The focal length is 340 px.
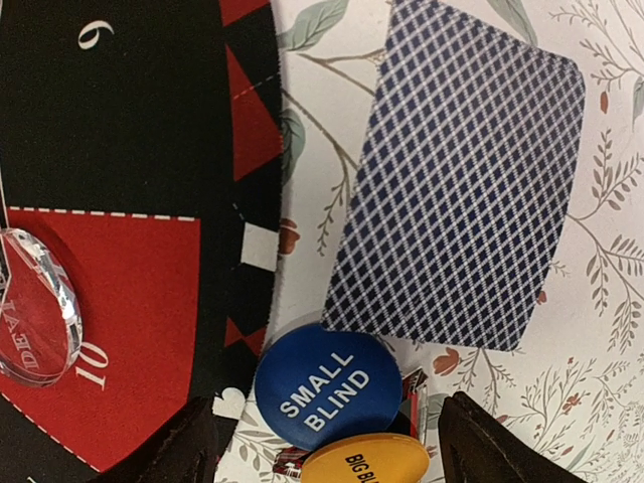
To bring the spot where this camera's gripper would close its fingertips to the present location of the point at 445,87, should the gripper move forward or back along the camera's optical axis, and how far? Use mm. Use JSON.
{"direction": "back", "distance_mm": 20}

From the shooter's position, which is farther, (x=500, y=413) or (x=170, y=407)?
(x=500, y=413)

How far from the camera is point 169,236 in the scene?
0.312 ft

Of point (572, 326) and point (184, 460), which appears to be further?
point (572, 326)

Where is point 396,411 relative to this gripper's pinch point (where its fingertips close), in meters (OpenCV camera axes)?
(0.023, 0.005, 0.010)

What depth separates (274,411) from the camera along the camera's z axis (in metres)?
0.104

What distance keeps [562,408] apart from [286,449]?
0.141 meters

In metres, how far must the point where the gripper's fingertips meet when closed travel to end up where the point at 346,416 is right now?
0.013

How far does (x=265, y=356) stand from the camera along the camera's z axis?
0.345 ft

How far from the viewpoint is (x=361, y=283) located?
3.25 inches

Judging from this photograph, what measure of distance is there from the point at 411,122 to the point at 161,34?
78mm

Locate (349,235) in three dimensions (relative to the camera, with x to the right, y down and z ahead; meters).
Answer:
(0.006, -0.001, 0.078)

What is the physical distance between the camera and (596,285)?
121mm

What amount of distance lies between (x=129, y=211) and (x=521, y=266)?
4.50 inches

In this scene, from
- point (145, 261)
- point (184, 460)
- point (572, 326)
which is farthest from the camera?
point (572, 326)

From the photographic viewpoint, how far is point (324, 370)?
10.3 centimetres

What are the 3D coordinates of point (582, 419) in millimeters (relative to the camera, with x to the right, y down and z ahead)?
(150, 104, 140)

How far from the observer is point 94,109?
8.4 centimetres

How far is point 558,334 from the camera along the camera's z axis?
0.123m

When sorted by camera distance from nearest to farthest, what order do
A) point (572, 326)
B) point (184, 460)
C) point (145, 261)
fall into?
point (184, 460) < point (145, 261) < point (572, 326)

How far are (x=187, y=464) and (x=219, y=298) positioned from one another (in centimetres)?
5.1

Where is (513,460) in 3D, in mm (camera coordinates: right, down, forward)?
(40, 47, 54)

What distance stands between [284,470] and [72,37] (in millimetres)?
169

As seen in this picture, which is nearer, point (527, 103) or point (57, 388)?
point (527, 103)

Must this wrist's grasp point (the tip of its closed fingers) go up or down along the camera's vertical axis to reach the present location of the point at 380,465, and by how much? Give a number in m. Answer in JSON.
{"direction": "down", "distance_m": 0.028}

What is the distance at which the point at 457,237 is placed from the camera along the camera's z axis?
83mm
